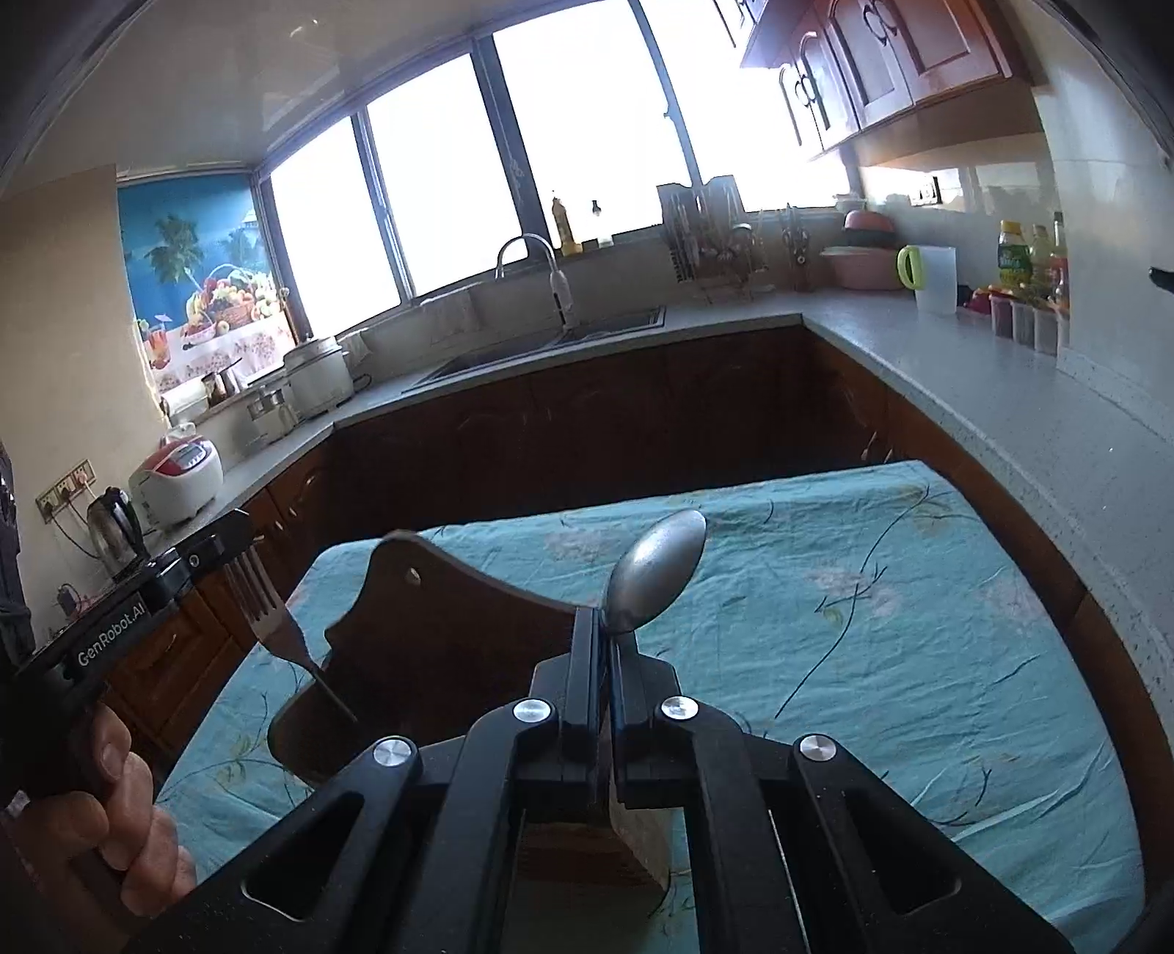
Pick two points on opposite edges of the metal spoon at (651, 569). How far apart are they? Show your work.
Actual size ≈ 1.7 cm
Opposite edges: (628, 549), (679, 595)
Size in pixels = √((679 - 628)² + (595 - 549)²) = 69 px
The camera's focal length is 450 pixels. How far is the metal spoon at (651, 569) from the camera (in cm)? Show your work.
Distance from the camera = focal length × actual size / size in pixels = 450 × 1.7 / 69 = 11.1 cm
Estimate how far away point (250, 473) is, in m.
1.07
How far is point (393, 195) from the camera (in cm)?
151.1
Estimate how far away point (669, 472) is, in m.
1.20
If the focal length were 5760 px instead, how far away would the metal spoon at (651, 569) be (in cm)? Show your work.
Distance from the camera = focal length × actual size / size in pixels = 5760 × 1.7 / 69 = 141.9 cm
